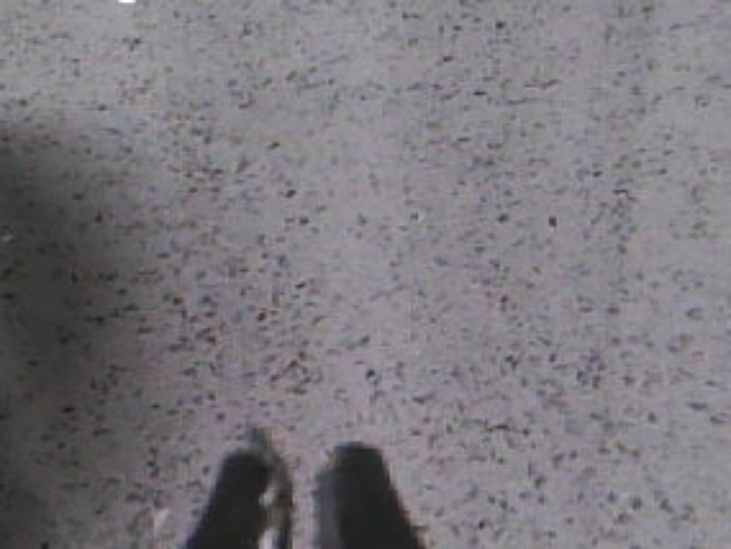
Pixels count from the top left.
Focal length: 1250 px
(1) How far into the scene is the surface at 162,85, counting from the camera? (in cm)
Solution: 33.8 cm.
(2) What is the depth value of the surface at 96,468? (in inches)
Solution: 10.0 in.
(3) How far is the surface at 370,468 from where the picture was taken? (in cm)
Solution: 10.7 cm.
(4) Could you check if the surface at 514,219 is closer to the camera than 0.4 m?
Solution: Yes.
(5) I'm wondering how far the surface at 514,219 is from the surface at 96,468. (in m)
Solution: 0.111 m.
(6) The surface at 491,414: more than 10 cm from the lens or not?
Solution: Yes.
